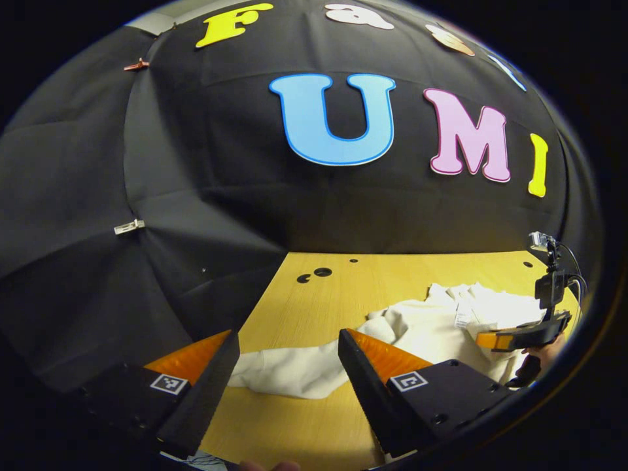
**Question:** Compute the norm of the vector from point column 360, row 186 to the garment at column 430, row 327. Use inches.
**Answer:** approx. 17.5 inches

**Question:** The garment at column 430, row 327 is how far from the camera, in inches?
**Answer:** approx. 13.3 inches

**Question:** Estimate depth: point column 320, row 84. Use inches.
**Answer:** approx. 16.4 inches

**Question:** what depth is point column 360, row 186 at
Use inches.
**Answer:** approx. 22.4 inches

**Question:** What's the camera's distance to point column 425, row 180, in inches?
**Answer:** approx. 21.0 inches

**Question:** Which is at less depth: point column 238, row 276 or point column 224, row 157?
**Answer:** point column 224, row 157

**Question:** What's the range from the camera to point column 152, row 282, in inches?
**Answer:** approx. 19.0 inches

